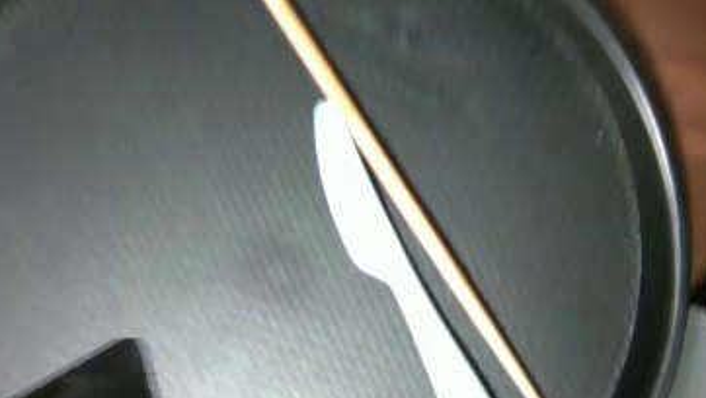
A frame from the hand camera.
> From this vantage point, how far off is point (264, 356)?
Its depth is about 30.4 cm.
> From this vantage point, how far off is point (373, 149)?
Its depth is about 27.9 cm.
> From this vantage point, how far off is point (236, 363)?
Its depth is about 30.6 cm.
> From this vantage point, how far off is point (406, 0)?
Its depth is about 27.4 cm.
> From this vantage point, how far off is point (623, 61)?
Its depth is about 25.7 cm.
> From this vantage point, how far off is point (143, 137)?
Its depth is about 29.6 cm.
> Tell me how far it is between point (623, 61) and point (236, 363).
It comes to 22.1 cm.
